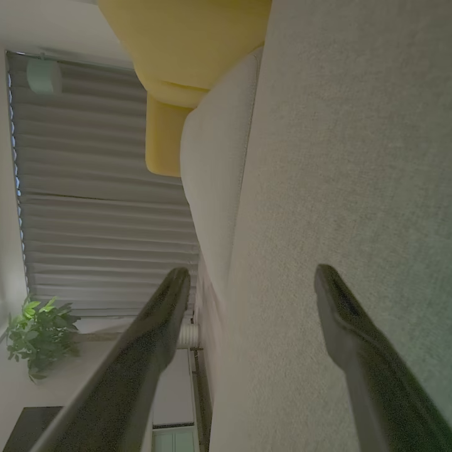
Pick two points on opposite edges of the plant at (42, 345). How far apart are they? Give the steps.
Physical size ≈ 72.4 cm
Edges: (42, 306), (42, 378)
Apparent size = 378 − 306 = 72 px
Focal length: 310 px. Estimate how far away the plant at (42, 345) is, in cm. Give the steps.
Depth = focal length × physical size / apparent size = 310 × 72.4 / 72 = 311.7 cm
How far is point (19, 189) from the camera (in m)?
3.336
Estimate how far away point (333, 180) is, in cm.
17.6
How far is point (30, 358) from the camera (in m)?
3.013
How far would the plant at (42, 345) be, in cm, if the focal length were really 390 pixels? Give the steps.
Depth = focal length × physical size / apparent size = 390 × 72.4 / 72 = 392.2 cm
